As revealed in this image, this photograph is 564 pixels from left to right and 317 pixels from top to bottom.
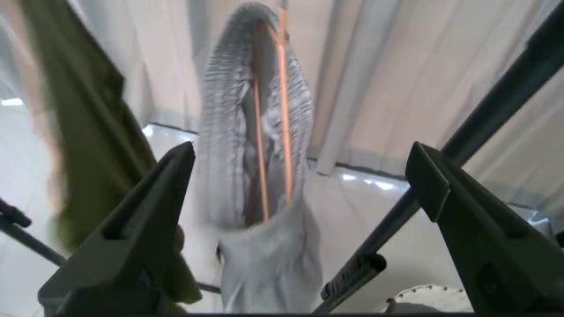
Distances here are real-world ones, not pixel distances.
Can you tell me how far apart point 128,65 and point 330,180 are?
1061mm

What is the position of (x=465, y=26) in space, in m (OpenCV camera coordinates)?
(0.568, -0.405, 0.863)

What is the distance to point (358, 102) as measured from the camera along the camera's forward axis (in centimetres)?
112.4

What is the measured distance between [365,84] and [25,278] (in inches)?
55.33

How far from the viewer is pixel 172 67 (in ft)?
3.976

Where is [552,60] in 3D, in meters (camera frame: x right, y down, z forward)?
(0.154, -0.056, 0.159)

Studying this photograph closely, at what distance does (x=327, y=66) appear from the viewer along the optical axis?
1.028 meters

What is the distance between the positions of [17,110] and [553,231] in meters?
2.708

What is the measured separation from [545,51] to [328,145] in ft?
3.762

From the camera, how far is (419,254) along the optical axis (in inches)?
49.03

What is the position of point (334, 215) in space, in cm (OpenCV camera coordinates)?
(24.5, 26.4, 130.9)

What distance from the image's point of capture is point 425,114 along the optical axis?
114.7 centimetres

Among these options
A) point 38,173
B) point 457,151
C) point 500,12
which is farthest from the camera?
point 38,173

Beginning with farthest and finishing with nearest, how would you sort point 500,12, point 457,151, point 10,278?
point 10,278
point 500,12
point 457,151

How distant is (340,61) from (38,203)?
133.7cm

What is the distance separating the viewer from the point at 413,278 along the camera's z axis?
117.9 centimetres

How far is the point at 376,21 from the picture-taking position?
0.884 m

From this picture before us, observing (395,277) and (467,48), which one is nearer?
(467,48)

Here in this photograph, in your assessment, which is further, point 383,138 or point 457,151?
point 383,138

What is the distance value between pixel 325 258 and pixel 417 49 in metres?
0.853

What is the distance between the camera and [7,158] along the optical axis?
1.257m

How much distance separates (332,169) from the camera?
4.778 feet
